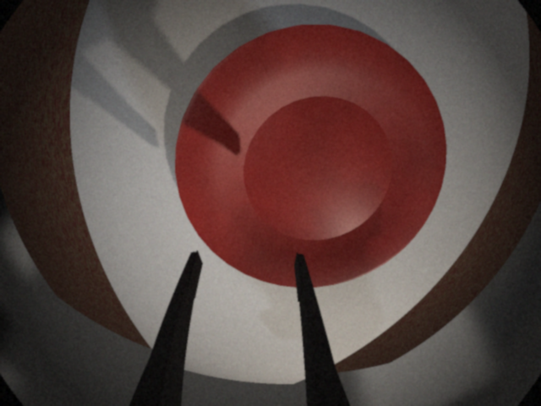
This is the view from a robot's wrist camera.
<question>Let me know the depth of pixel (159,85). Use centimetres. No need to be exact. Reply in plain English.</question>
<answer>Measured from the camera, pixel (159,85) is 12 centimetres away.</answer>
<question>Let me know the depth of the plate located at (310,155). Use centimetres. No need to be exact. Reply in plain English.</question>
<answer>Measured from the camera, the plate located at (310,155) is 14 centimetres away.</answer>
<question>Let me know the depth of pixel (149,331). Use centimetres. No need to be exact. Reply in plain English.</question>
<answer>Measured from the camera, pixel (149,331) is 34 centimetres away.</answer>
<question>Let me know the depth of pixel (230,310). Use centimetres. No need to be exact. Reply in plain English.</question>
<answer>Measured from the camera, pixel (230,310) is 25 centimetres away.</answer>
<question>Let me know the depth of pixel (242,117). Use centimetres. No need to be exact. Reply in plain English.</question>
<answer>Measured from the camera, pixel (242,117) is 12 centimetres away.</answer>
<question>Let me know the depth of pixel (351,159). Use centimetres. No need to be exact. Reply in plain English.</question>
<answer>Measured from the camera, pixel (351,159) is 14 centimetres away.</answer>
